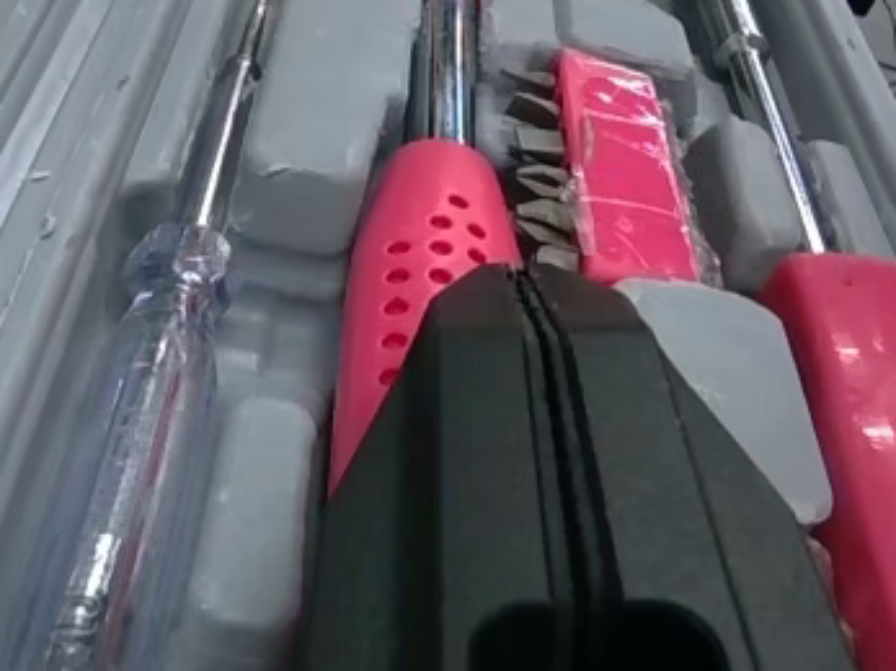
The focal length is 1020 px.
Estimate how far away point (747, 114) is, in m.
0.174
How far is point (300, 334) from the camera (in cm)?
12.4
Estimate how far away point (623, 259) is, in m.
0.130
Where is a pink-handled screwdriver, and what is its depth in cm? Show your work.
Location: (437, 218)
Edges: (370, 208), (513, 241)
Apparent span = √((513 − 370)² + (241 − 208)²) = 147 px
Physical span ≈ 1.9 cm
Depth = focal length × physical span ÷ apparent span = 1020 × 1.9 ÷ 147 = 13.2 cm
